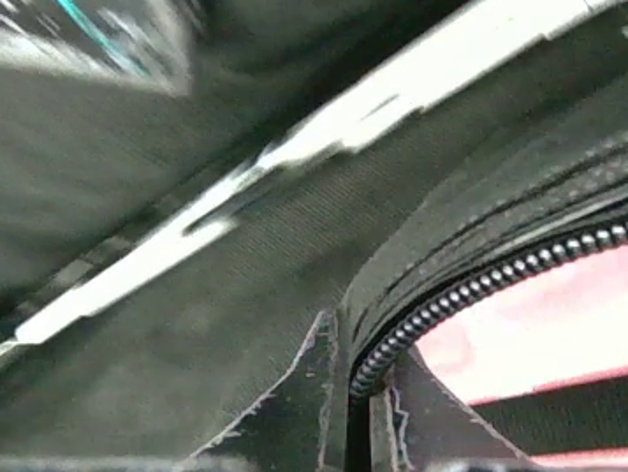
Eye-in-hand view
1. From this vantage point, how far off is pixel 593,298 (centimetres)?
About 31.2 centimetres from the camera.
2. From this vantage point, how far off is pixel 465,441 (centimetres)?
8.2 centimetres from the camera.
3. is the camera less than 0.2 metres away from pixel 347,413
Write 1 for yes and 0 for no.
1
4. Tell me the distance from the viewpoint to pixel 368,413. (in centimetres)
Approximately 9.5 centimetres.
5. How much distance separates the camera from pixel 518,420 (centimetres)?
That's 31.2 centimetres.
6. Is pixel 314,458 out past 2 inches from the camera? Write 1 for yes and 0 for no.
1
